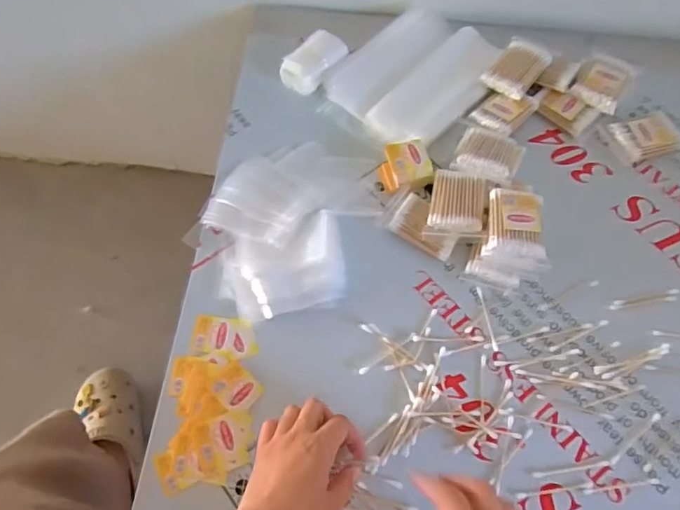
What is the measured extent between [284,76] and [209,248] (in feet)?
0.823

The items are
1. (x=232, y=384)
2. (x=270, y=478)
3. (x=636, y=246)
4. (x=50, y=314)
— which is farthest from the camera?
(x=50, y=314)

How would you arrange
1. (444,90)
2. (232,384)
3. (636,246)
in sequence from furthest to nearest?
(444,90) → (636,246) → (232,384)

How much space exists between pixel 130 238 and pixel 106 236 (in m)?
0.050

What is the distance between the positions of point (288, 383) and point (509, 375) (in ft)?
0.714

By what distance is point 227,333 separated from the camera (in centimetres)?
55.9

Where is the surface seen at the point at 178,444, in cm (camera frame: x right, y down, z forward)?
(-15.0, 17.6, 50.7)

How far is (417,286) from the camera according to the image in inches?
23.07

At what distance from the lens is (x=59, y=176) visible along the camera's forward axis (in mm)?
1109

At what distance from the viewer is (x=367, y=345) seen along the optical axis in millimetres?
556

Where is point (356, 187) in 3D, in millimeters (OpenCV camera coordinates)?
(19, -77, 633)

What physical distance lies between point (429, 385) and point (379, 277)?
0.394 ft

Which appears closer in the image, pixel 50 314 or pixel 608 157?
pixel 608 157

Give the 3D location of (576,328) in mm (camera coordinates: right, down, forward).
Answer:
(238, 74, 569)

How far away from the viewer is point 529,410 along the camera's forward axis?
53.7 centimetres

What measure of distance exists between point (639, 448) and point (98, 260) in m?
0.935

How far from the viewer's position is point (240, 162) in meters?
0.646

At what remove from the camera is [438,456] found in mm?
514

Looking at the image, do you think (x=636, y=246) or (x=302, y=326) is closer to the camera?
(x=302, y=326)

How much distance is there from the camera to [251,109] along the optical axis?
27.12 inches

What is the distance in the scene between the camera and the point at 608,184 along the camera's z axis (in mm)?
654

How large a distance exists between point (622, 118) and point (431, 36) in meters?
0.260

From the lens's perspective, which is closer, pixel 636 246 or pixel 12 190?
pixel 636 246
